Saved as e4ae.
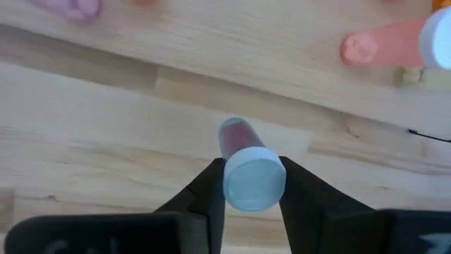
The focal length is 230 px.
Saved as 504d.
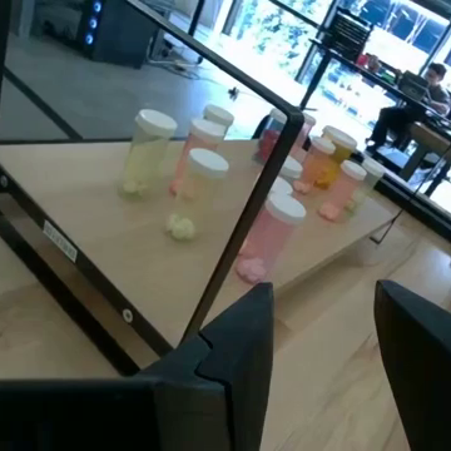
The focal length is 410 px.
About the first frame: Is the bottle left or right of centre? Right.
